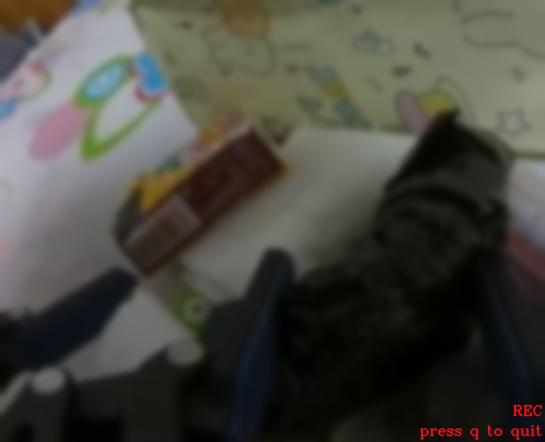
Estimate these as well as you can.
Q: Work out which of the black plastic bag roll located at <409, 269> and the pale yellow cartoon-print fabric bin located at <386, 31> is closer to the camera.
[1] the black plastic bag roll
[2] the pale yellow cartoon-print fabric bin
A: [1] the black plastic bag roll
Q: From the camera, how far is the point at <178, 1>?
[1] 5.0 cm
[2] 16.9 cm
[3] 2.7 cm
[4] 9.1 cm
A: [2] 16.9 cm
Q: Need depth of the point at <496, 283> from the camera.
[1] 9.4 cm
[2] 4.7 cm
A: [1] 9.4 cm
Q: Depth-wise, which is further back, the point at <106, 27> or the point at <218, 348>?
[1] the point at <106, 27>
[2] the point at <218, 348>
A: [1] the point at <106, 27>
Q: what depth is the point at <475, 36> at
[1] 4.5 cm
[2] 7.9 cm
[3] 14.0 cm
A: [3] 14.0 cm
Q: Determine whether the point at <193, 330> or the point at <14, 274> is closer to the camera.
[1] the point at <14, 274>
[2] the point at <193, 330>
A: [2] the point at <193, 330>
